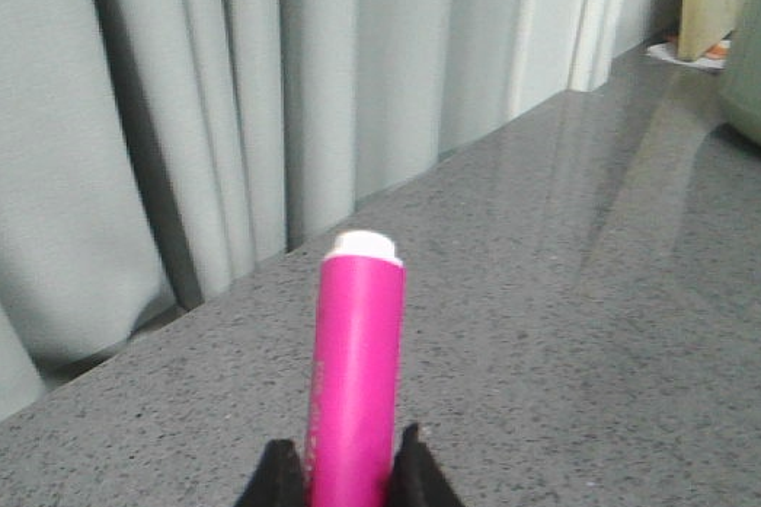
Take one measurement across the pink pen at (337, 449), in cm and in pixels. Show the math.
True size ≈ 1.3 cm
Edges: (305, 447), (390, 453)
Size in pixels = √((390 − 305)² + (453 − 447)²) = 85 px
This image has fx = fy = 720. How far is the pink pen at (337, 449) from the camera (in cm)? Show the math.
Depth = focal length × true size ÷ size in pixels = 720 × 1.3 ÷ 85 = 11.0 cm
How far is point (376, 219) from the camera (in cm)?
51.2
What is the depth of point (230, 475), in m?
0.31
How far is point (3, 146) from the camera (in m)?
0.33
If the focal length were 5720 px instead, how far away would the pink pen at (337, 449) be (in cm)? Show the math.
Depth = focal length × true size ÷ size in pixels = 5720 × 1.3 ÷ 85 = 87.5 cm
